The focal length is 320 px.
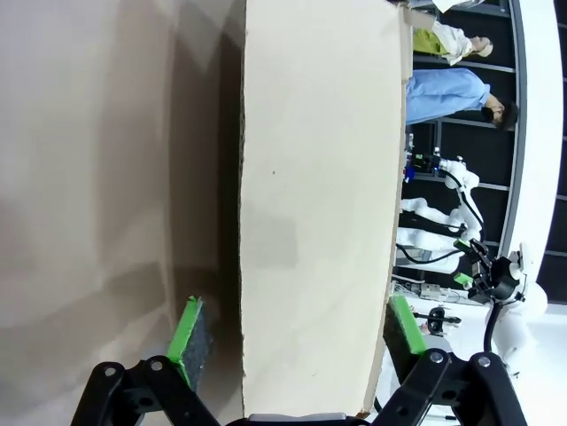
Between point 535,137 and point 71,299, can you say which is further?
point 535,137

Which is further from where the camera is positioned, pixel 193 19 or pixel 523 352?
pixel 523 352

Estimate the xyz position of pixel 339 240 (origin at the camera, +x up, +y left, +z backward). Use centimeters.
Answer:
(-1.3, -3.2, -17.7)

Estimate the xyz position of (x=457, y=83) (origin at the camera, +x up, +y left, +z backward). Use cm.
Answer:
(81.5, -106.2, -164.0)

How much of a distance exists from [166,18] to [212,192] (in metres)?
0.104

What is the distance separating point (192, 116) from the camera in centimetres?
16.5

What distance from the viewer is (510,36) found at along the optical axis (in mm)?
3119

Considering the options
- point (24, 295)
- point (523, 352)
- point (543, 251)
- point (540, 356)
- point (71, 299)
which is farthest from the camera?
point (543, 251)

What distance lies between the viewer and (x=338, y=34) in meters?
0.153

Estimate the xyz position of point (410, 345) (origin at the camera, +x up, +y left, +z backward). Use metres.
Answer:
(-0.047, -0.047, -0.106)

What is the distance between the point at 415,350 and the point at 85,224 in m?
0.135

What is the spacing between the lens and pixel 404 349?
0.111 meters

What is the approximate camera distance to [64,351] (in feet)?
0.332

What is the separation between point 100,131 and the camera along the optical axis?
11.3 cm

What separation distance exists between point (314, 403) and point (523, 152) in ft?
15.701

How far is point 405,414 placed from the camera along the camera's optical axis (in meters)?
0.074

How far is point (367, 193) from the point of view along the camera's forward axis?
186 mm

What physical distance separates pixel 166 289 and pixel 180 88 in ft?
0.347

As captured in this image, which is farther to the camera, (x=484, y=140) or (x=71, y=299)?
(x=484, y=140)

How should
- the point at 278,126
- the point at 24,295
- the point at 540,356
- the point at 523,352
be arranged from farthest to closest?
the point at 540,356, the point at 523,352, the point at 278,126, the point at 24,295

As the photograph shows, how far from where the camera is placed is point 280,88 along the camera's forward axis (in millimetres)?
136

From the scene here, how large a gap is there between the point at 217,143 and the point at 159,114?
0.169ft

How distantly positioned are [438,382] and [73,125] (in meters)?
0.156
